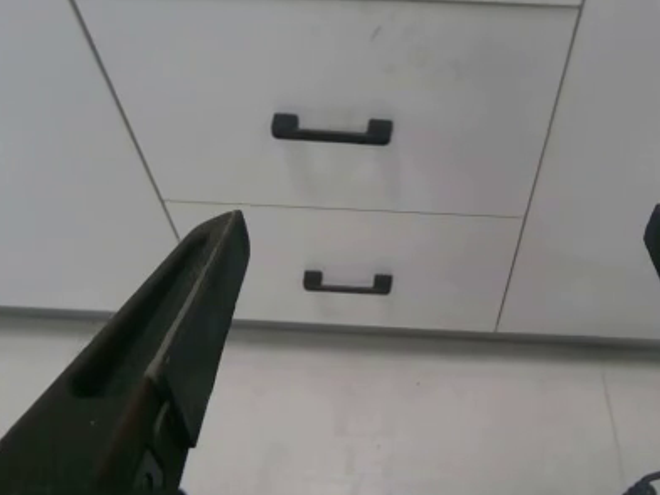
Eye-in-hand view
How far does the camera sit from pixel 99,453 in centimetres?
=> 7.7 centimeters.
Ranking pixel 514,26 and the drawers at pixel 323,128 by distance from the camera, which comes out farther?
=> The drawers at pixel 323,128.
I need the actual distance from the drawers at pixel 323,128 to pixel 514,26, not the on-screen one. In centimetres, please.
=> 17.9 centimeters.
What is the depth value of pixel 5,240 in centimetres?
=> 66.3 centimeters.
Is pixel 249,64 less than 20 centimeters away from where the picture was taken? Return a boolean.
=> False
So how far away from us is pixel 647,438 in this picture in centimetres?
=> 68.5 centimeters.
